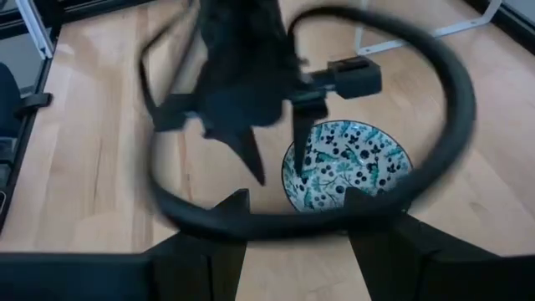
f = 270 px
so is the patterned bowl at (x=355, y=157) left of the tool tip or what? no
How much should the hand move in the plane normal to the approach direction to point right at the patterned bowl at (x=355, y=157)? right 0.084 m, down 0.054 m
